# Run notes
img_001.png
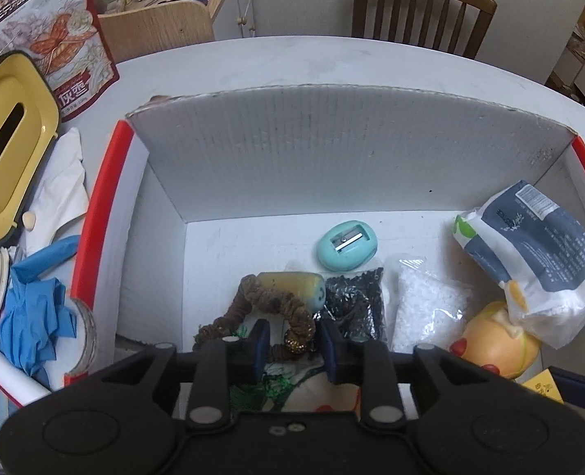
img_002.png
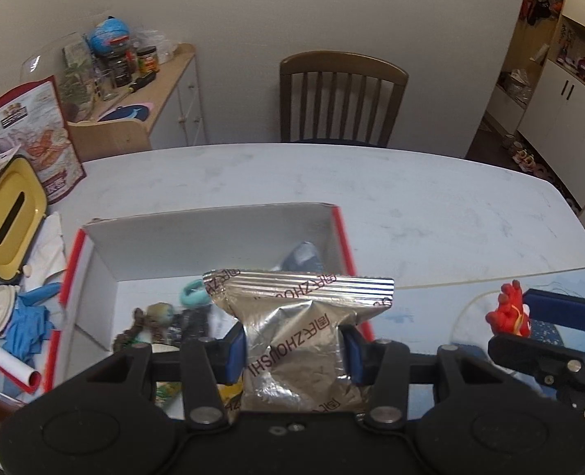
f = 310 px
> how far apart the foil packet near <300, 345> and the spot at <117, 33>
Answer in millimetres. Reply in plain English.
approx 1009mm
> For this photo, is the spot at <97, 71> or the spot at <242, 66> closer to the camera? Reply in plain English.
The spot at <97, 71>.
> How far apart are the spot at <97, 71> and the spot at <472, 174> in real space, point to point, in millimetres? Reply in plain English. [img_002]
About 958mm apart.
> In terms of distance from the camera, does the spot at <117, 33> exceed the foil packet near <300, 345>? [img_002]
yes
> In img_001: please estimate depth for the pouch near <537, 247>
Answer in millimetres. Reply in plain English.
The depth is 127mm.
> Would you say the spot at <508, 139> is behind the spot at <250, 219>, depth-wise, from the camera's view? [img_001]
no
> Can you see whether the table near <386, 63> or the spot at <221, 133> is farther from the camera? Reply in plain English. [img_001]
The table near <386, 63> is the farther one.
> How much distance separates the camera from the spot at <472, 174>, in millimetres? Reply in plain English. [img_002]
It's about 508mm away.
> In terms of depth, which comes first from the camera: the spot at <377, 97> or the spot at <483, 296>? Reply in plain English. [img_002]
It looks like the spot at <483, 296> is nearer.
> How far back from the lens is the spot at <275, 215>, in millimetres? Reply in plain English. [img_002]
Roughly 290mm from the viewpoint.
